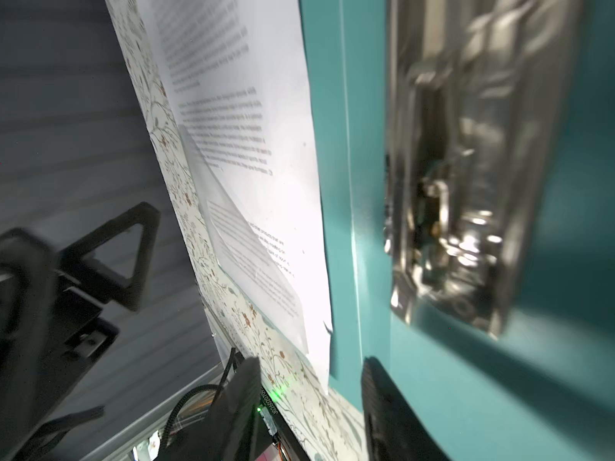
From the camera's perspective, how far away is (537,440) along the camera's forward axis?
7.7 cm

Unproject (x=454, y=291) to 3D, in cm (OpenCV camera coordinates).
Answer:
(4.5, 1.8, 8.0)

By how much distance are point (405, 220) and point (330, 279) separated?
2.49 inches

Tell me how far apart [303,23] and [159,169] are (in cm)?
46.2

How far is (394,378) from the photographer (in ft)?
0.398

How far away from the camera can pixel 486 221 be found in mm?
65

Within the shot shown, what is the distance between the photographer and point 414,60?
0.064 m

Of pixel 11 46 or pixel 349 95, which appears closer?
pixel 349 95

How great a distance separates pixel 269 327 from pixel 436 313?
0.646ft

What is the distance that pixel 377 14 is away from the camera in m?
0.069

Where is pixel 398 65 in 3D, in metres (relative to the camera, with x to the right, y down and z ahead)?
(0.024, -0.041, 0.067)

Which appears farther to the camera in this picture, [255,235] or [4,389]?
[255,235]

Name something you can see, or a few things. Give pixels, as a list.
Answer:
- silver clip [467,160]

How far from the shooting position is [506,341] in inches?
2.88

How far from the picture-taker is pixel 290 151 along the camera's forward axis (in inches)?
4.82

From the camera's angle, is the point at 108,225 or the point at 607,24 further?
the point at 108,225

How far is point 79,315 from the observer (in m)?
0.184

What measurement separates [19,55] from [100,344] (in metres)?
0.379
